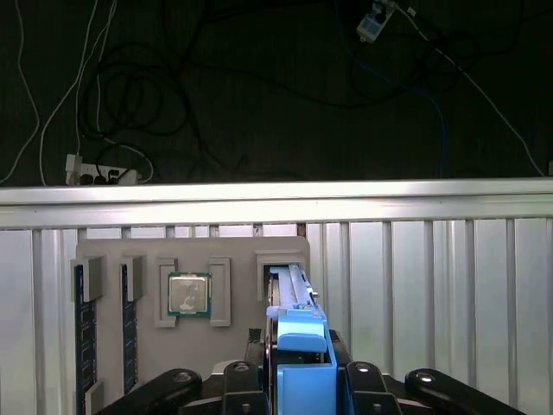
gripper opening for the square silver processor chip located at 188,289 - 3 centimetres
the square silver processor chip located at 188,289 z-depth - 29 centimetres
